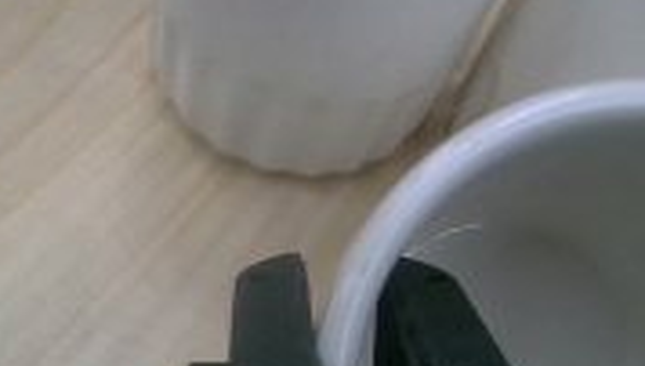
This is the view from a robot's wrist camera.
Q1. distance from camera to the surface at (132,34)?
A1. 17.8 cm

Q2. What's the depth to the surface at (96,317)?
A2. 13.9 cm

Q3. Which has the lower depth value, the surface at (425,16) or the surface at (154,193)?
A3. the surface at (425,16)

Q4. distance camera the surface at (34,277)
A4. 14.0 cm

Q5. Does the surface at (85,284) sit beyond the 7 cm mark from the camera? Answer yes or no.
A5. yes

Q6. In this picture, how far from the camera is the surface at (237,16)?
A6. 13.1 cm

